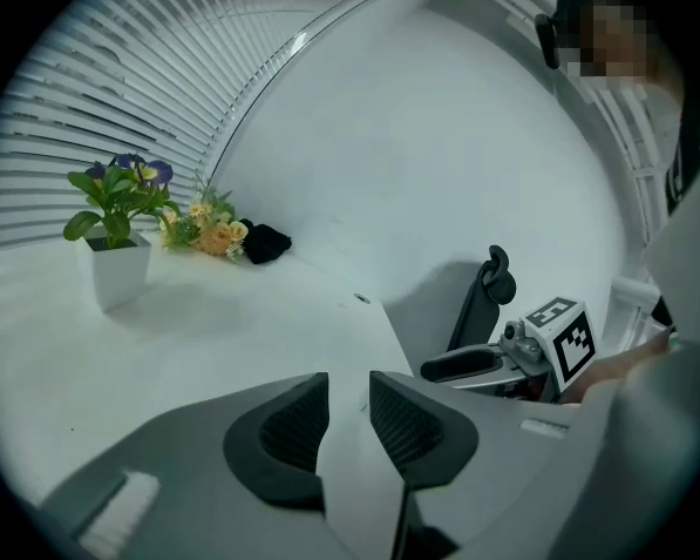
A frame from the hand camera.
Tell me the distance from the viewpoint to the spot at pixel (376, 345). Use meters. 0.336 meters
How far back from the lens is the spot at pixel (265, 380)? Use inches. 5.9 inches
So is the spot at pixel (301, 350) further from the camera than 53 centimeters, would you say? No
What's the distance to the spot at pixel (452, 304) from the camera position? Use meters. 0.719 meters
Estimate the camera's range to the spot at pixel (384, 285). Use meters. 0.708 meters
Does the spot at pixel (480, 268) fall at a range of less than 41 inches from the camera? Yes
